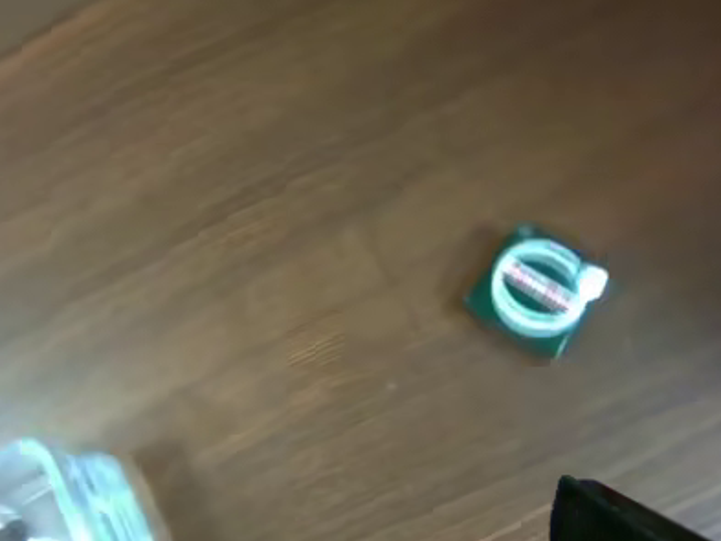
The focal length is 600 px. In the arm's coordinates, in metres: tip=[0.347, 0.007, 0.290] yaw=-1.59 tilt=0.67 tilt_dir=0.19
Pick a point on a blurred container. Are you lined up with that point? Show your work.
Blurred container: at (68, 534)
Spot straight below the gripper: (359, 438)
Gap right in the image: about -0.165 m
Gap up in the image: about -0.053 m
Image right, in the arm's axes = (cos(yaw), sin(yaw)) = (cos(-1.59), sin(-1.59)) = (-0.019, -1.000)
Image up, in the arm's axes = (-sin(yaw), cos(yaw)) = (1.000, -0.019)
Move = gap right * image right + gap up * image up = -0.165 * (-0.019, -1.000) + (-0.053) * (1.000, -0.019) = (-0.050, 0.166) m
Goal = tip + move = (0.347, 0.007) + (-0.050, 0.166) = (0.297, 0.173) m
Length of the move = sqrt((-0.050)^2 + 0.166^2) = 0.173 m
Lined up (within 0.02 m)? 0.173 >= 0.02, so no
